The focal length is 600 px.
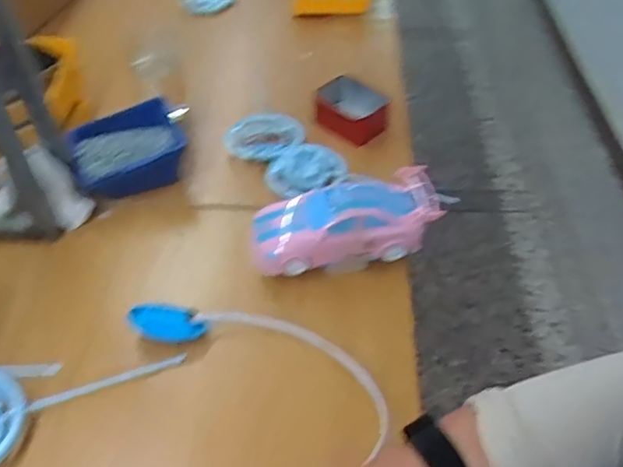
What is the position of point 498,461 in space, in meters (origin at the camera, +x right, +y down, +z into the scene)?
(0.103, 0.125, 0.328)

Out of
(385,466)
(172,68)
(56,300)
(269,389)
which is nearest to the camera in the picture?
(385,466)

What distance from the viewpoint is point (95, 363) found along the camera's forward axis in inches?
25.49

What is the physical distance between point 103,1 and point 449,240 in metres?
1.05

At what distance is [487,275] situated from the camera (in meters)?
1.60

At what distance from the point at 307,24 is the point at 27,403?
2.581ft

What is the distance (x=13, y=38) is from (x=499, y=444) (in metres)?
0.58

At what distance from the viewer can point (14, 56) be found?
610 millimetres

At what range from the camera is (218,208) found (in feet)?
2.53

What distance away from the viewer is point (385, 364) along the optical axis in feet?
2.00

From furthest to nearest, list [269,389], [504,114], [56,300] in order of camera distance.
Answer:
[504,114], [56,300], [269,389]

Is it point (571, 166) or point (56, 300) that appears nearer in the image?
point (56, 300)

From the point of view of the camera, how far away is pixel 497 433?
33.5 centimetres

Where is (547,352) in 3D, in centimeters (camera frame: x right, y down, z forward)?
(57.8, 29.2, 146.3)

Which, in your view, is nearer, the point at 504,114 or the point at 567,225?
the point at 567,225

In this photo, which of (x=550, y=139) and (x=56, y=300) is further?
(x=550, y=139)

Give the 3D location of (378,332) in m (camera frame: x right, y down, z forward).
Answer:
(0.071, 0.105, 0.633)

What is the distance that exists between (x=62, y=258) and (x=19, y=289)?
0.195 ft

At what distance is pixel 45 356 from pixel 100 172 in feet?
0.78

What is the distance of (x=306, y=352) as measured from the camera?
0.64m

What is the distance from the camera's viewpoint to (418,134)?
1.95 meters

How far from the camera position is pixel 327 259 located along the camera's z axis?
660 mm

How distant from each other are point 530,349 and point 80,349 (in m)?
1.15
